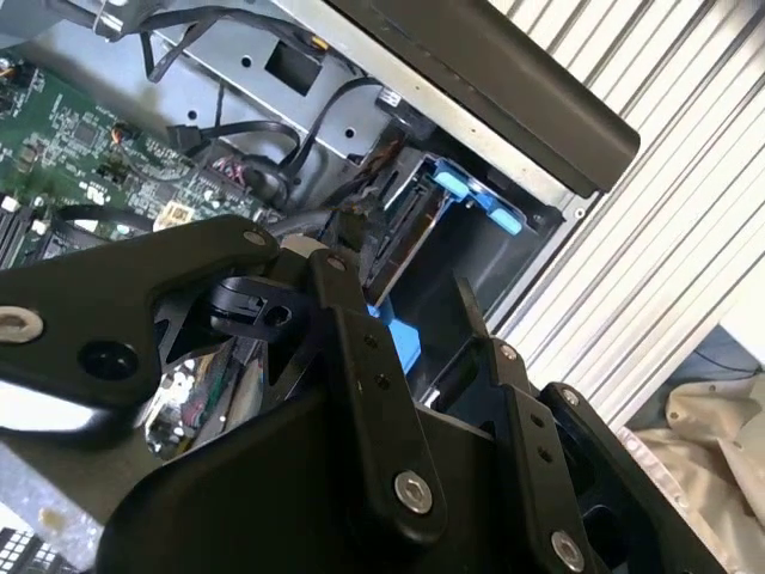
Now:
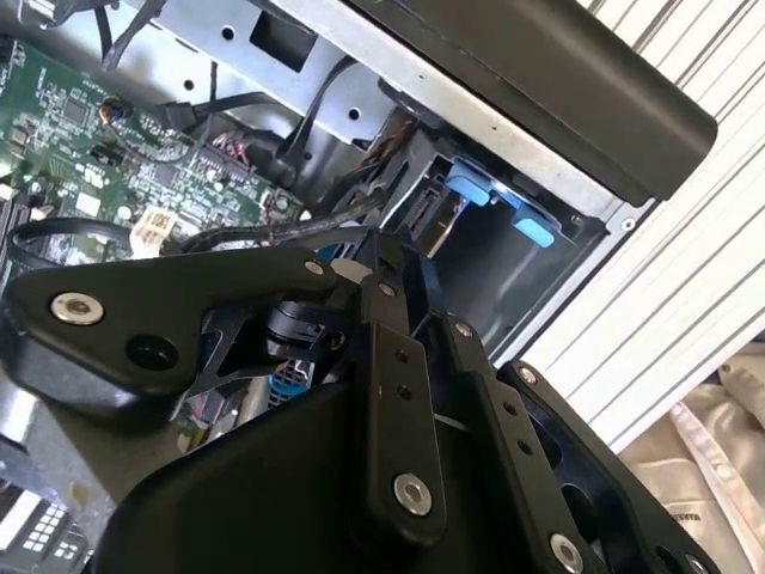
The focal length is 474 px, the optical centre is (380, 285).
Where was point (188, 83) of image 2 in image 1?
[192, 113]
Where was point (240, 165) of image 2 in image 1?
[237, 186]
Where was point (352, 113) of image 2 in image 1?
[348, 132]
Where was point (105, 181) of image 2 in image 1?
[106, 198]
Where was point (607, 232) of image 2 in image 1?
[563, 220]
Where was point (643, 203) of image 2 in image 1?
[590, 195]
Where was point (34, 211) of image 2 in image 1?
[36, 222]
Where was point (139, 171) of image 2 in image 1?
[140, 189]
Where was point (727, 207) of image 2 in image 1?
[657, 235]
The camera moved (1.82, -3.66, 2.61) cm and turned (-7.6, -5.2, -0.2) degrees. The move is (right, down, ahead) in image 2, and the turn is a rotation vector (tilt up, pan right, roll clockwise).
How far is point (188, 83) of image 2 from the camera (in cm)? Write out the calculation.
Same point in image 1: (192, 113)
Lens distortion: small
With the camera's turn undone = (192, 113) rotated by (7.6, 5.2, 0.2) degrees = (232, 44)
Shift in x = 232 − 188 = 44 px
Pixels from centre = 232 − 380 = -148 px
Depth = (focal length × move right − pixels from centre × move ahead) ÷ shift = (474 × 1.82 − (-148) × 2.61) ÷ 44 = (862.68 − (-386.28)) ÷ 44 = 1248.96 ÷ 44 = 28.4 cm
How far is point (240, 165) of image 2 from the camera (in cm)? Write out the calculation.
Same point in image 1: (237, 186)
Lens distortion: small
With the camera's turn undone = (237, 186) rotated by (7.6, 5.2, 0.2) degrees = (279, 121)
Shift in y = 121 − 165 = -44 px
Pixels from centre = 121 − 285 = -164 px
Depth = (focal length × move down − pixels from centre × move ahead) ÷ shift = (474 × (-3.66) − (-164) × 2.61) ÷ (-44) = (-1734.84 − (-428.04)) ÷ (-44) = -1306.8 ÷ (-44) = 29.7 cm
